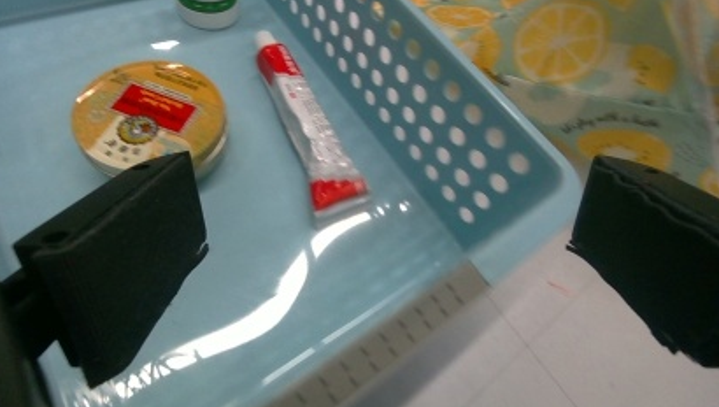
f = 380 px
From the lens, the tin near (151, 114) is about 19cm away.
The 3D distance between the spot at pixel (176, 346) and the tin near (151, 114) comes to 11cm.
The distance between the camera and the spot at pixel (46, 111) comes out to 21cm.
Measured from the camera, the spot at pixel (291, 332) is 18cm away.
